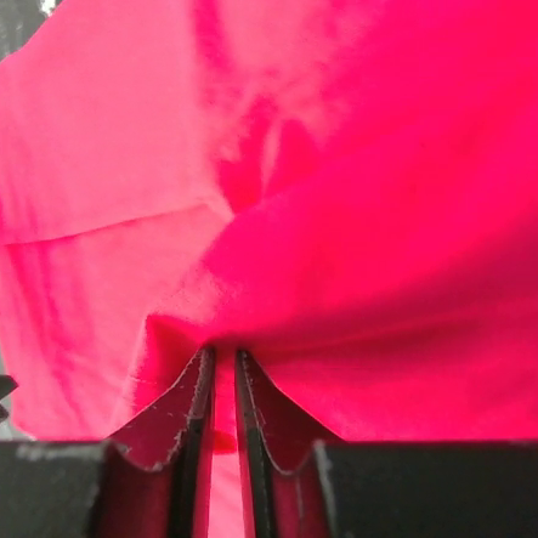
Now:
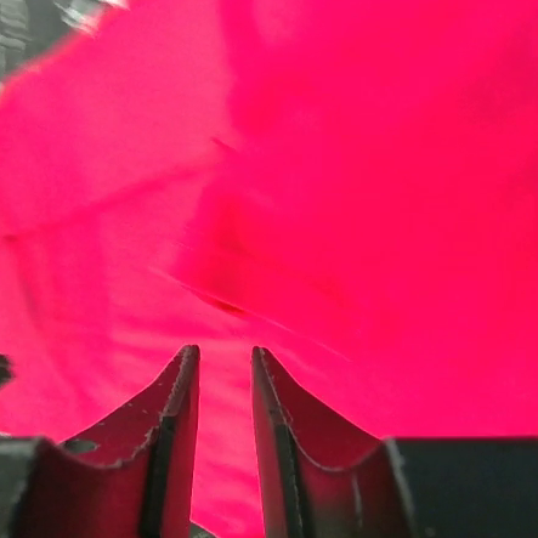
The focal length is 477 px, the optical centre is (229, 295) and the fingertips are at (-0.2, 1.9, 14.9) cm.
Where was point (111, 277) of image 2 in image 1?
[98, 310]
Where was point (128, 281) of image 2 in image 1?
[114, 322]
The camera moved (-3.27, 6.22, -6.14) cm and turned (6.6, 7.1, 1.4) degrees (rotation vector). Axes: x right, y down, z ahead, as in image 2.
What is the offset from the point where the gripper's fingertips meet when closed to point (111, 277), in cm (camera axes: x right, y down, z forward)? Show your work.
Same point in image 1: (98, 310)
Lens distortion: small
Corrected for the turn = (98, 310) rotated by (-6.6, -7.1, -1.4) degrees = (31, 372)
Shift in y = 372 − 277 = 95 px
Pixels from centre = 372 − 295 = 77 px
Depth = (focal length × move down − pixels from centre × move ahead) / shift = (477 × 6.22 − 77 × (-6.14)) / 95 = (2966.94 − (-472.78)) / 95 = 3439.72 / 95 = 36.2 cm
Right of the camera = (x − centre x) × depth / focal length = (111 − 229) × 36.2 / 477 = -9.0 cm
Down from the camera = (y − centre y) × depth / focal length = (277 − 295) × 36.2 / 477 = -1.4 cm
From the fingertips = (right, down, depth) − fingertips = (-9.0, -1.4, 36.2) − (-0.2, 1.9, 14.9) = (-8.8, -3.3, 21.3) cm
Is that point where the fingertips would close? no
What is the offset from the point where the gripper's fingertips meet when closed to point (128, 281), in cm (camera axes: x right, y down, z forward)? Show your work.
Same point in image 1: (114, 322)
Lens distortion: small
Corrected for the turn = (114, 322) rotated by (-6.6, -7.1, -1.4) degrees = (48, 384)
Shift in y = 384 − 281 = 103 px
Pixels from centre = 384 − 295 = 89 px
Depth = (focal length × move down − pixels from centre × move ahead) / shift = (477 × 6.22 − 89 × (-6.14)) / 103 = (2966.94 − (-546.46)) / 103 = 3513.4 / 103 = 34.1 cm
Right of the camera = (x − centre x) × depth / focal length = (128 − 229) × 34.1 / 477 = -7.2 cm
Down from the camera = (y − centre y) × depth / focal length = (281 − 295) × 34.1 / 477 = -1.0 cm
From the fingertips = (right, down, depth) − fingertips = (-7.2, -1.0, 34.1) − (-0.2, 1.9, 14.9) = (-7.0, -2.9, 19.2) cm
Is that point where the fingertips would close? no
